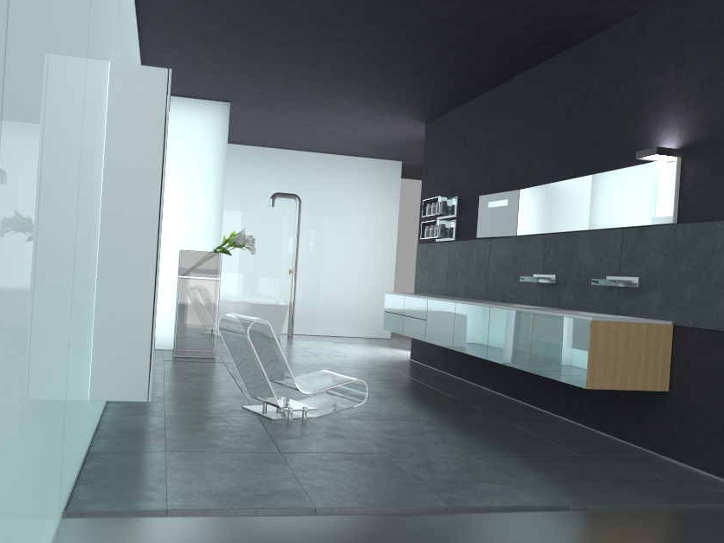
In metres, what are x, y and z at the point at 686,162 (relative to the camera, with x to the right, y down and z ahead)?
(2.56, -0.86, 6.12)

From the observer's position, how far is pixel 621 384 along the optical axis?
6.01m

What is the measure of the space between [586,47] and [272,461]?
5.19 meters

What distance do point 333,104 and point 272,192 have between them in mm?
4572

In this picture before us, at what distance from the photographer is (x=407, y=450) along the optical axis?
5741 millimetres

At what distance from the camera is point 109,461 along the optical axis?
4865 millimetres

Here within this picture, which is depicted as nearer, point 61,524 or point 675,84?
point 61,524

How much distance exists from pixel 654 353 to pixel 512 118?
407cm

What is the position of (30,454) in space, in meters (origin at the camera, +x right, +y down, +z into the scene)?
(-1.17, 0.65, 2.69)

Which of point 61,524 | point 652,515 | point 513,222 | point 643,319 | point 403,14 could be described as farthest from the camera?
point 513,222

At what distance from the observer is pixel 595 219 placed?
727 centimetres

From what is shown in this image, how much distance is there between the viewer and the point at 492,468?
5.38 m

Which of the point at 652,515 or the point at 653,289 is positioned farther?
the point at 653,289

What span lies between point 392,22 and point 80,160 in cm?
463

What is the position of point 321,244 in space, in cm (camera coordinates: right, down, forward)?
(-83, -55, 1587)

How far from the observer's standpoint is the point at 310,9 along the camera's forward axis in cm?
735

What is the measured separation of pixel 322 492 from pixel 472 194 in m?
6.49

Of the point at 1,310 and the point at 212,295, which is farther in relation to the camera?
the point at 212,295

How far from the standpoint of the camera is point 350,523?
402 centimetres

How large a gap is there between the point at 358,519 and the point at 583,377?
2.61 m

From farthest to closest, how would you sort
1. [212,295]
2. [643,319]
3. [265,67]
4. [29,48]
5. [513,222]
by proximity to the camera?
[212,295] → [265,67] → [513,222] → [643,319] → [29,48]

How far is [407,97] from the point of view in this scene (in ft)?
34.8

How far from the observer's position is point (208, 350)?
10760 mm
